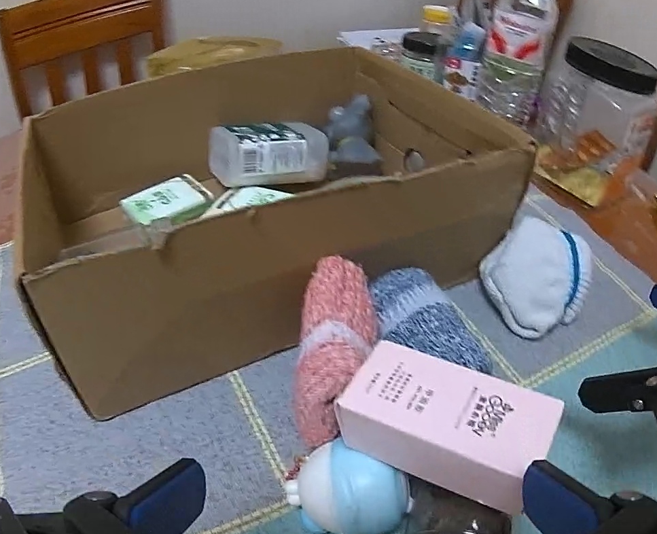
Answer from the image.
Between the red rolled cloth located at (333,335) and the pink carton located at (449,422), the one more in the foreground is the pink carton.
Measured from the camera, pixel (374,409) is 0.18 meters away.
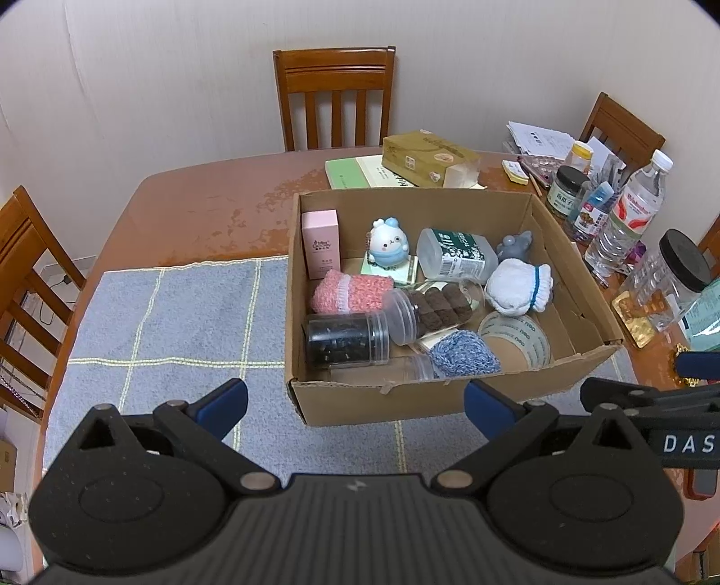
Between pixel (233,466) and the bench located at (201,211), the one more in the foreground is pixel (233,466).
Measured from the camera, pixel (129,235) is 0.46 meters away.
